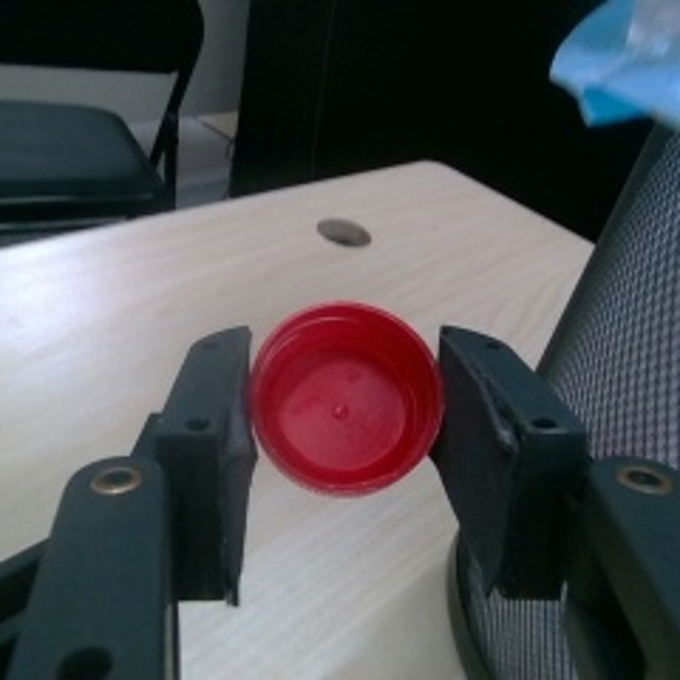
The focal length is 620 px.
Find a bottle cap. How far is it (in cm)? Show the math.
Location: (341, 398)
Endpoints: (348, 304), (348, 494)
Span in the image = 494 - 304 = 190 px
Actual span ≈ 3.1 cm
Depth = focal length * actual span / span in the image = 620 * 3.1 / 190 = 10.1 cm
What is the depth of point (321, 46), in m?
1.630
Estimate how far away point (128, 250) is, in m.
0.454
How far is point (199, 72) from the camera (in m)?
1.882
